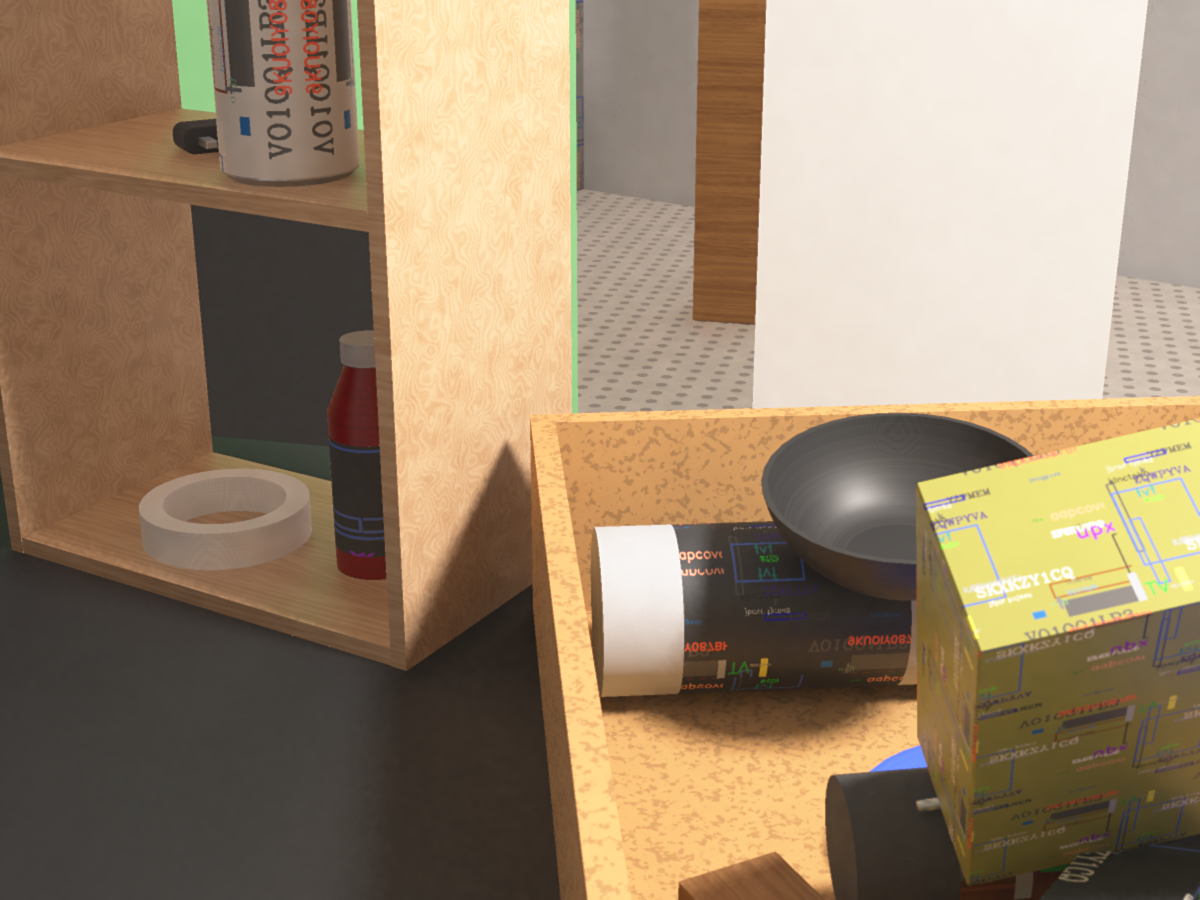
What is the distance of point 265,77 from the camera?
85.0 cm

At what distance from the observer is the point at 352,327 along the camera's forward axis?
7.065 ft

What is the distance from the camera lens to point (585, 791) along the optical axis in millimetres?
581

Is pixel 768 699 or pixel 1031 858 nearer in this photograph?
pixel 1031 858

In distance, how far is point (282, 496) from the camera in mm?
1064

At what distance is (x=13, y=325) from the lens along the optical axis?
39.81 inches

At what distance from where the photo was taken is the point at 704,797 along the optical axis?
0.788 metres

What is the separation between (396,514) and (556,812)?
20.7cm

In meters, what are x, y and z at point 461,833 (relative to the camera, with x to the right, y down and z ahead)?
(-0.063, 0.176, 0.766)

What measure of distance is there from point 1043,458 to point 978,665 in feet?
0.247

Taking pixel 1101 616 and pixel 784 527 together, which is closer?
pixel 1101 616

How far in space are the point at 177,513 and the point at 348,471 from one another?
0.158 metres

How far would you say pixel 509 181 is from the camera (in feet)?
2.976

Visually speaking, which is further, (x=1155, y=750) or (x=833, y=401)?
(x=833, y=401)

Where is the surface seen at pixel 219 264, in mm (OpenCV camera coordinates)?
(-493, -240, 2166)

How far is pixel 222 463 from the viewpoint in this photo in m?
1.165

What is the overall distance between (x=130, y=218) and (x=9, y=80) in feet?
0.421

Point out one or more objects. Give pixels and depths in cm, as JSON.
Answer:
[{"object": "bowl", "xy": [870, 491], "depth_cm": 86.8}]
